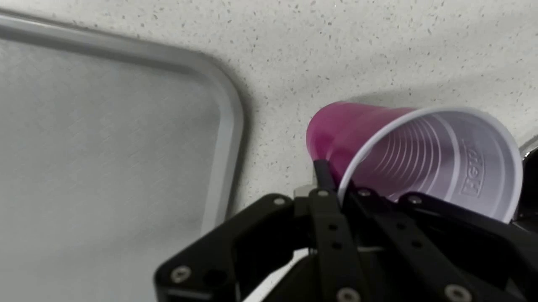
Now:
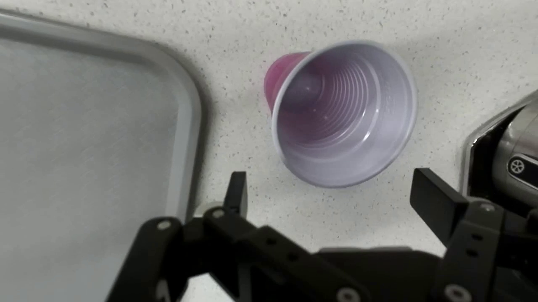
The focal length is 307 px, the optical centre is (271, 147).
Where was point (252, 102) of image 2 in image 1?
[293, 111]
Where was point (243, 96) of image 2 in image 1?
[284, 106]
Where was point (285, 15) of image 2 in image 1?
[330, 24]
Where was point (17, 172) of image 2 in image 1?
[68, 176]
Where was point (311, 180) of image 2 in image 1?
hidden
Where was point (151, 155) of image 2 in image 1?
[193, 163]
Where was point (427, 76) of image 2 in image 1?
[476, 86]
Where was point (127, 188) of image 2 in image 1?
[169, 194]
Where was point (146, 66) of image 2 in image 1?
[191, 76]
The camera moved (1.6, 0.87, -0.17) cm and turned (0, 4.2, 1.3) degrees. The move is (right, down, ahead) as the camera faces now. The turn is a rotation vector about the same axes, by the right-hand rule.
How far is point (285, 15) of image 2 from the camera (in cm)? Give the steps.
Match in image 1: (330, 24)
Lens distortion: small
Without the rotation = (330, 24) rotated by (0, -4.2, -1.3) degrees = (304, 24)
Parallax in x = 304 - 285 = 19 px
Pixels from centre = 304 - 271 = 33 px
Depth = (focal length * move right - pixels from centre * move ahead) / parallax = (307 * 1.6 - 33 * (-0.17)) / 19 = (491.2 - (-5.61)) / 19 = 496.81 / 19 = 26.1 cm
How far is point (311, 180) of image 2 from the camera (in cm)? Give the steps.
Match in image 1: hidden, so can't triangulate
Depth: about 19.4 cm
